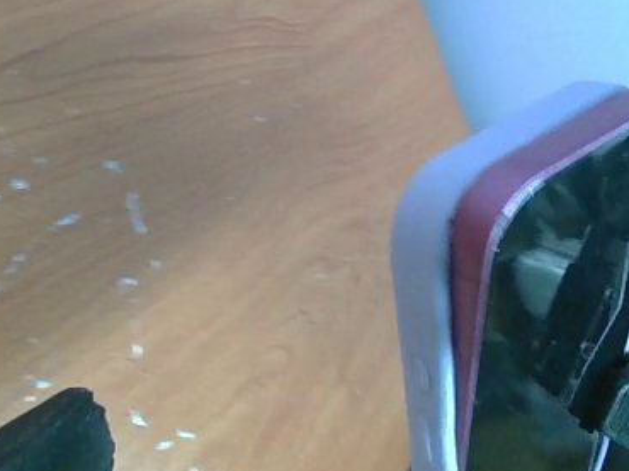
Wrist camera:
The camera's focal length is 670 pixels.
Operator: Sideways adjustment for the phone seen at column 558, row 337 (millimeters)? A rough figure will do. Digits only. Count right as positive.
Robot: +39
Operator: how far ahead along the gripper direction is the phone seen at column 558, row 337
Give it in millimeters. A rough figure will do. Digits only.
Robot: 41
